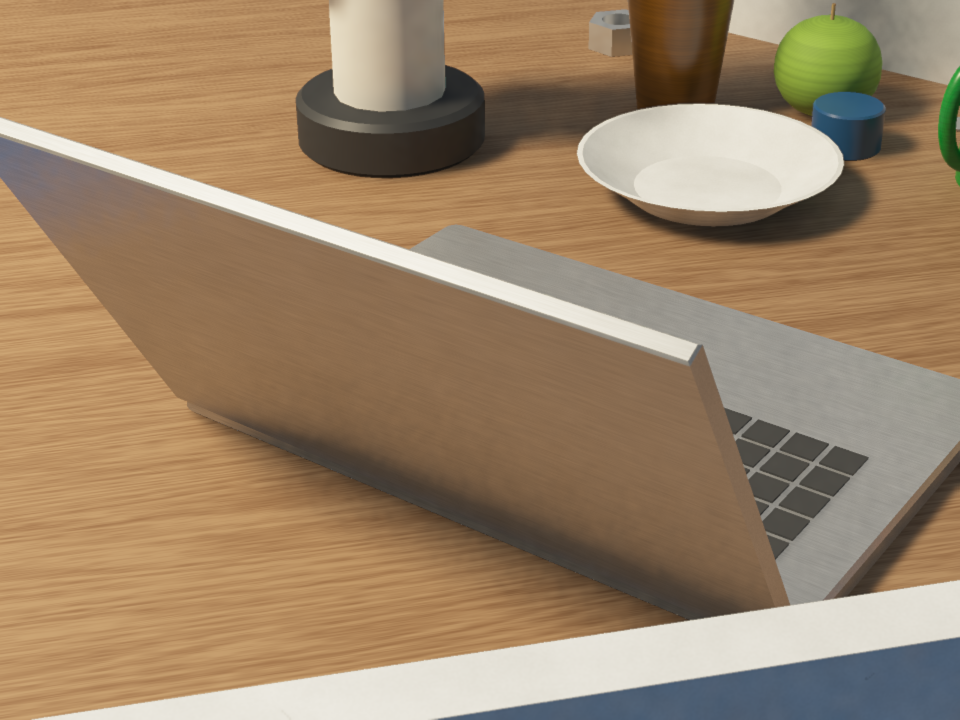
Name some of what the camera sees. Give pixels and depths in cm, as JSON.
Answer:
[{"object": "nut", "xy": [610, 33], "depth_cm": 119.7}, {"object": "laptop", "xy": [511, 385], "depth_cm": 57.0}]

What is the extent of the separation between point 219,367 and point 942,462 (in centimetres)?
31.6

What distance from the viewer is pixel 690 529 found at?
0.591m

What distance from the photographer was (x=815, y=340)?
83.3 cm

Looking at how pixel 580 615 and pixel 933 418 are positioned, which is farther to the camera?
pixel 933 418

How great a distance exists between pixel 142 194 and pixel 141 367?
9.73 inches

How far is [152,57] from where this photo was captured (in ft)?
3.984

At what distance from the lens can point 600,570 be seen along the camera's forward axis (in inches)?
26.77

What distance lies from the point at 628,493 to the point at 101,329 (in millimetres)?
378

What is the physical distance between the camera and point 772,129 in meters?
1.043

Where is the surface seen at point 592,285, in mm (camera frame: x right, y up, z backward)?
(59, 39, -884)

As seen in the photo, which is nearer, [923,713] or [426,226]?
[923,713]

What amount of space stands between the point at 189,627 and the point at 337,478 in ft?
0.374

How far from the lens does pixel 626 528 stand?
0.624 metres

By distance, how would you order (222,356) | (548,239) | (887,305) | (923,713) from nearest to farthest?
1. (923,713)
2. (222,356)
3. (887,305)
4. (548,239)

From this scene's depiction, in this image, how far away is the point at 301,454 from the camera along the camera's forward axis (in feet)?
2.515

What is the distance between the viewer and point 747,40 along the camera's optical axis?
123.1 cm

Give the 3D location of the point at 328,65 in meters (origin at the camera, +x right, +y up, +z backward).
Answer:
(-0.107, 0.207, -1.197)
